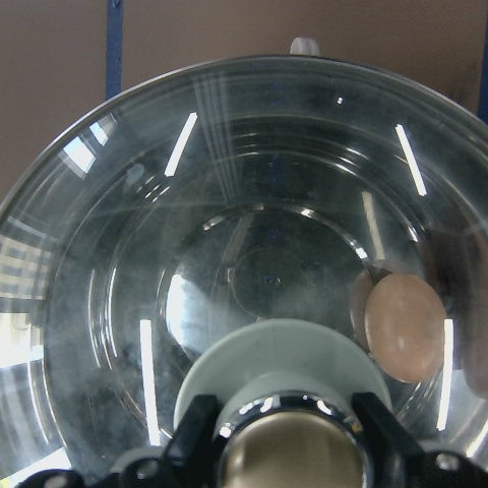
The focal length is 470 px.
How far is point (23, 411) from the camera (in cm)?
19.4
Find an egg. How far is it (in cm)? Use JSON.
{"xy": [404, 309], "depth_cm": 24.2}
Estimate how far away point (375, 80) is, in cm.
16.9
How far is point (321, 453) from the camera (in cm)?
11.8
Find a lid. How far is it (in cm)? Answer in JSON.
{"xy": [237, 193], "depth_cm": 24.5}
